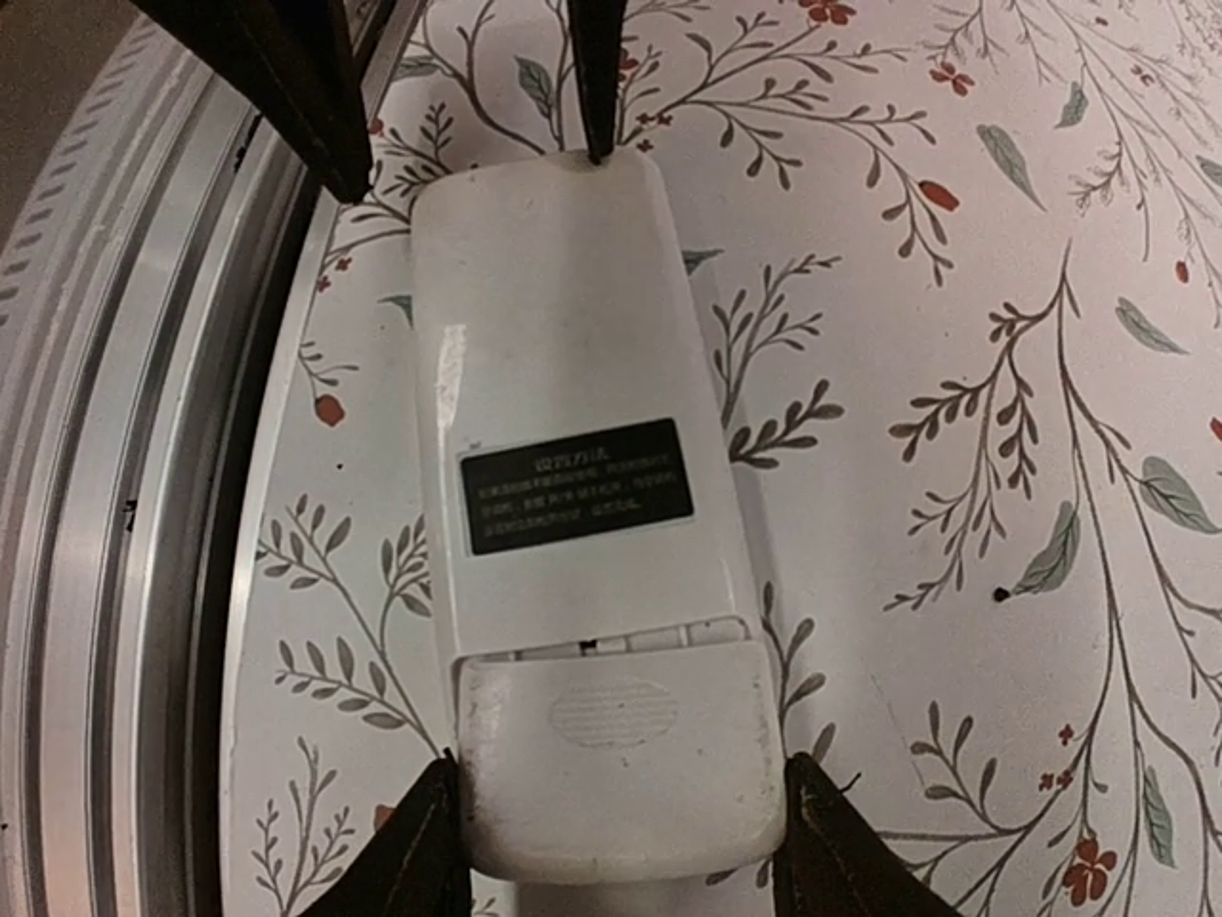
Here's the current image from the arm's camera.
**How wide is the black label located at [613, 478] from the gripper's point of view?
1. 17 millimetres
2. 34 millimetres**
1

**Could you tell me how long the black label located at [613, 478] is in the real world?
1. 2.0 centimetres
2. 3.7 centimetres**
2

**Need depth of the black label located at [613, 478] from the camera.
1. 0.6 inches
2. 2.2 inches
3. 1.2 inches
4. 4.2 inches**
4

